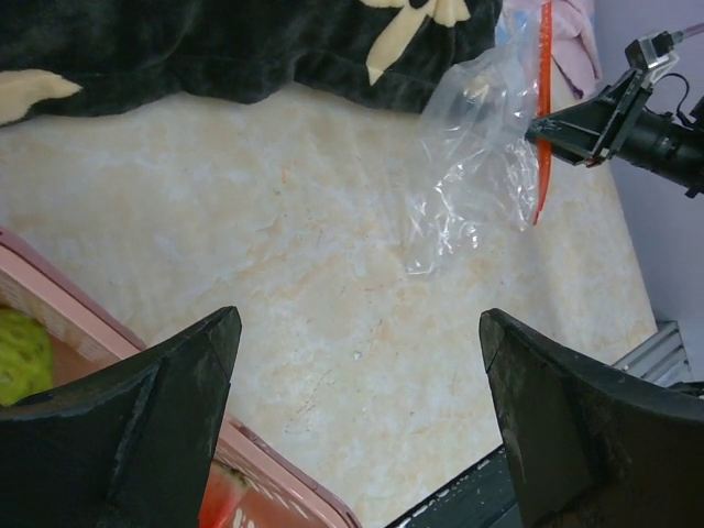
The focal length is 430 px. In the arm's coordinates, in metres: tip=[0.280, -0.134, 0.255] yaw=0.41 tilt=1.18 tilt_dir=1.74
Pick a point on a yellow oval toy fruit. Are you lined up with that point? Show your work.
Yellow oval toy fruit: at (25, 347)
Going straight down, the gripper lands at: (218, 350)
Gap right in the image ≈ -0.119 m
Gap up in the image ≈ -0.005 m
Image right, in the arm's axes = (cos(yaw), sin(yaw)) = (cos(0.41), sin(0.41)) = (0.917, 0.399)
Image up, in the arm's axes = (-sin(yaw), cos(yaw)) = (-0.399, 0.917)
Move = gap right × image right + gap up × image up = -0.119 × (0.917, 0.399) + (-0.005) × (-0.399, 0.917) = (-0.107, -0.052) m
Goal = tip + move = (0.280, -0.134) + (-0.107, -0.052) = (0.173, -0.186) m
Distance to move = √((-0.107)² + (-0.052)²) = 0.119 m
Lined up (within 0.02 m)? 0.119 ≥ 0.02, so no
